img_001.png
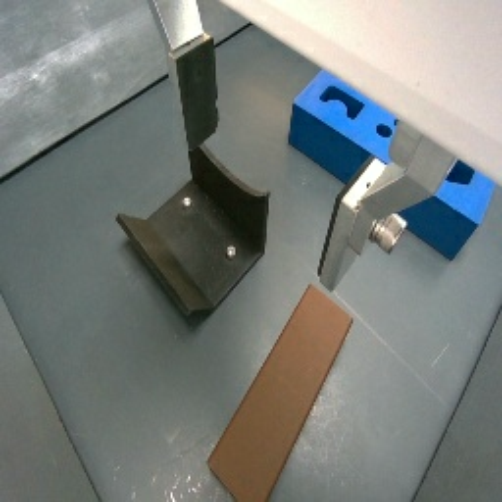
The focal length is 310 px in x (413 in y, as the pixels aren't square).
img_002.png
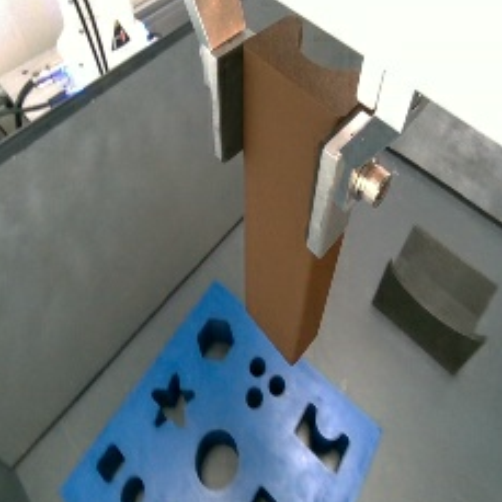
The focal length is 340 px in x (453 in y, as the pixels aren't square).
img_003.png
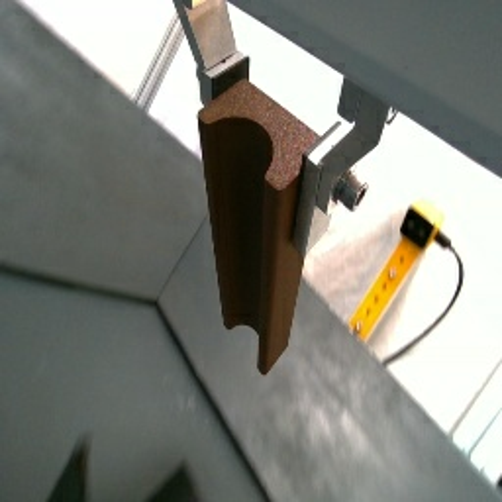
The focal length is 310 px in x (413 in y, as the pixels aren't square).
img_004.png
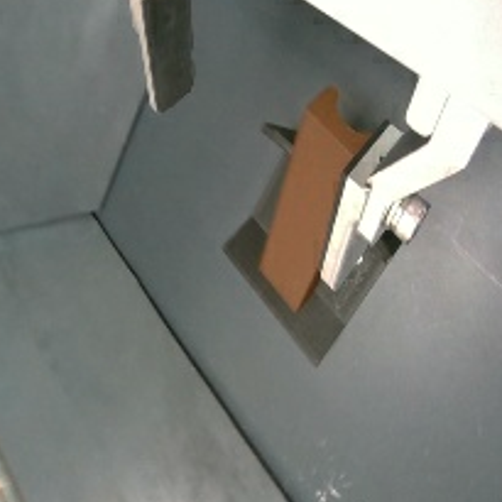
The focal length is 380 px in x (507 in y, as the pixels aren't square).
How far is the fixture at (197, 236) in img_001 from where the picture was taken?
about 34.5cm
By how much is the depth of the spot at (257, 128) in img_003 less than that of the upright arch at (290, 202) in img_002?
2.7cm
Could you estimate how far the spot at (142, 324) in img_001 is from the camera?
about 30.6cm
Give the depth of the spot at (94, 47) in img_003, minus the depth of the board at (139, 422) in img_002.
43.3cm
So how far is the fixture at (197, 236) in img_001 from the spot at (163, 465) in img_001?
about 17.4cm
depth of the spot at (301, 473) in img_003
about 32.4cm
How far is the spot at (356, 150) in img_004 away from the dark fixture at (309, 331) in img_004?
about 15.5cm
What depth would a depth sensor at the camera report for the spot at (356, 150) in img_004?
about 22.9cm
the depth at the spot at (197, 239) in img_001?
about 34.3cm
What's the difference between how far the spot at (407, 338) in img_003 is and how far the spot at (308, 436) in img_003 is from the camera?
about 13.7cm
